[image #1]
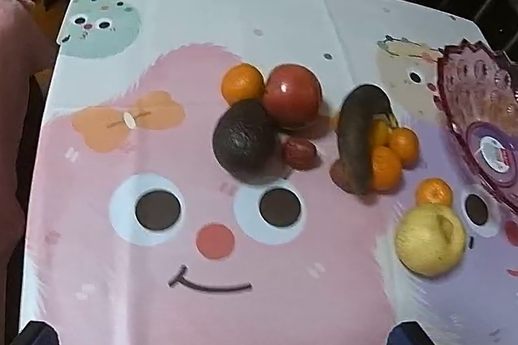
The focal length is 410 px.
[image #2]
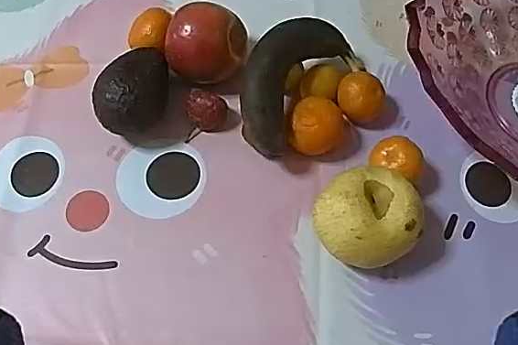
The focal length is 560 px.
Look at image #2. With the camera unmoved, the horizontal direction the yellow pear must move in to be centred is left.
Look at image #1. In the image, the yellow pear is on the right.
